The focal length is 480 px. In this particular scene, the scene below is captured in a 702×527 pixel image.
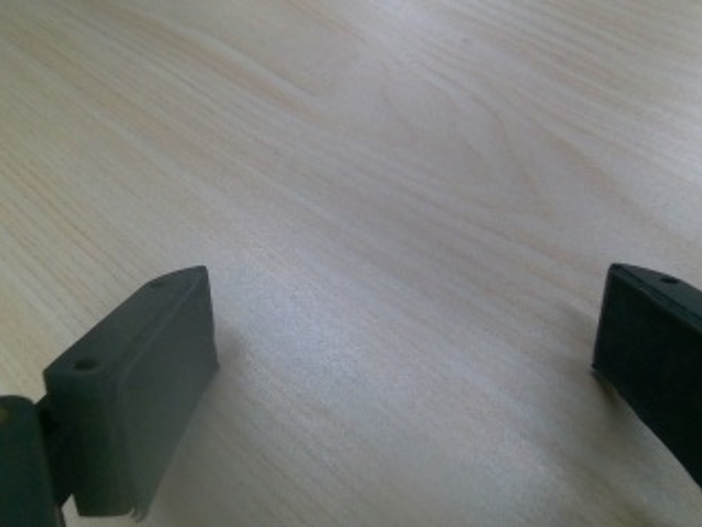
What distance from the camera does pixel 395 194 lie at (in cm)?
12.2

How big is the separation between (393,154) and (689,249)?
0.077 metres

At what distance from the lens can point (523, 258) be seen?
112 mm

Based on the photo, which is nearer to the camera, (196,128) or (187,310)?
(187,310)

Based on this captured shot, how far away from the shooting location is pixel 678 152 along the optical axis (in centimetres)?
12.6

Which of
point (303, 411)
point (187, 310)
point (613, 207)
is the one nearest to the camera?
point (187, 310)

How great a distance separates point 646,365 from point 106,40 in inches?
6.80

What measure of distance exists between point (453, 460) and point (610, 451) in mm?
31

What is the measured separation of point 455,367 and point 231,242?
0.060 meters

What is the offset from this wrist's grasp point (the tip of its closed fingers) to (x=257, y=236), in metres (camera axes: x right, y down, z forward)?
(-0.035, -0.013, 0.006)

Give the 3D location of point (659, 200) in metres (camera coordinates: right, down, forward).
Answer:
(0.079, -0.016, 0.119)

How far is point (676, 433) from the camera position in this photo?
2.71 inches

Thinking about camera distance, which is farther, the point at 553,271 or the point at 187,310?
the point at 553,271

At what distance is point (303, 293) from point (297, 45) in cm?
8.6

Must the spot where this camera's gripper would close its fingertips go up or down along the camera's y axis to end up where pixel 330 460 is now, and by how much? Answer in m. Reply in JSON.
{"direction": "down", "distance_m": 0.032}

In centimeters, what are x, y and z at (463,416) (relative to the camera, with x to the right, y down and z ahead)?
(2.3, 3.1, 9.6)

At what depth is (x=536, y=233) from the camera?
11.6 centimetres

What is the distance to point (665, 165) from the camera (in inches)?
4.88

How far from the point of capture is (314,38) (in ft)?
0.497

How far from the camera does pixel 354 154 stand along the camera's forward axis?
129mm

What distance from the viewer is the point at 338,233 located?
0.385 feet

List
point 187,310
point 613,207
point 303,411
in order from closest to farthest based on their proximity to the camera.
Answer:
point 187,310 < point 303,411 < point 613,207

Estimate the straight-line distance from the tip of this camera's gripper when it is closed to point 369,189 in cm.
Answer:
2.8

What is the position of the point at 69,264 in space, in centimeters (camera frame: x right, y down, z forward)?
(-6.7, 0.0, 11.5)

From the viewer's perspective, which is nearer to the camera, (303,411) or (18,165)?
(303,411)

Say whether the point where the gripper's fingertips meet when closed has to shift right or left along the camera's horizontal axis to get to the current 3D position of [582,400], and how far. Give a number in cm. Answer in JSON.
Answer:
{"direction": "right", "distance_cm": 3.6}
